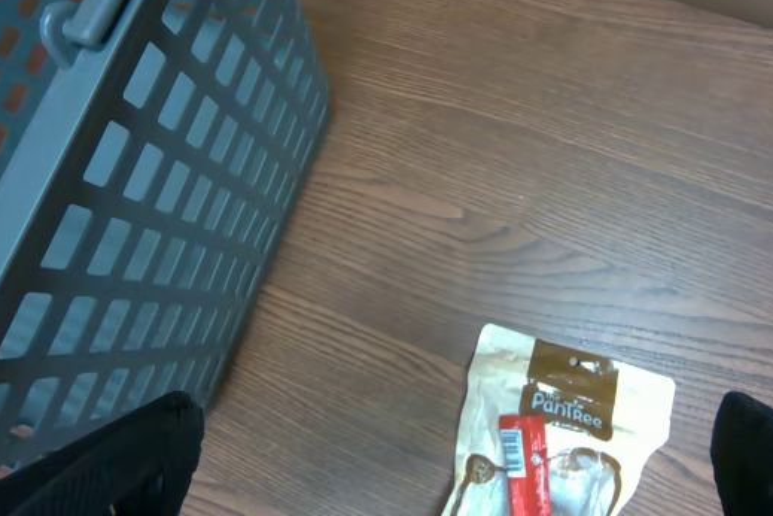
Among the tan snack pouch @ 566,412 and the grey slatted basket @ 119,203, the end effector's fingertips are closer to the grey slatted basket.
